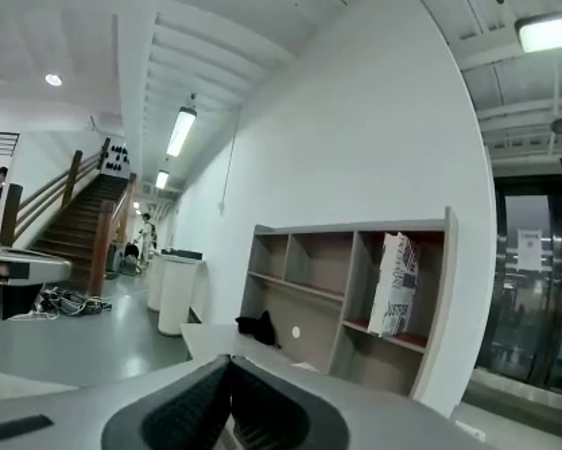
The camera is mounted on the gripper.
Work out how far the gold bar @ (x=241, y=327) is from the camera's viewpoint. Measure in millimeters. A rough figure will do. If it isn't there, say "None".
None

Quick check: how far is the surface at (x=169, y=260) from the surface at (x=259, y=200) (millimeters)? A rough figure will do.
They're about 1013 mm apart.

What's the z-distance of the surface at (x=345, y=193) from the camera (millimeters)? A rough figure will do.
It's about 883 mm away.

